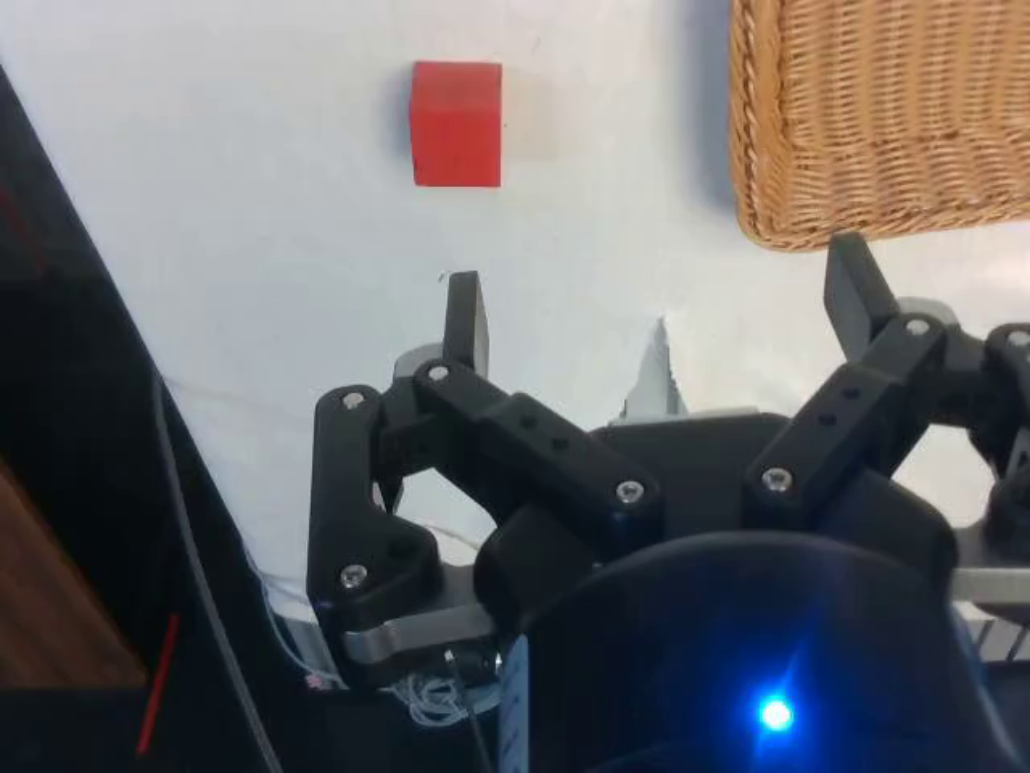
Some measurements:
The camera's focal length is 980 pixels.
In reality, the red block is 4.8 centimeters wide.
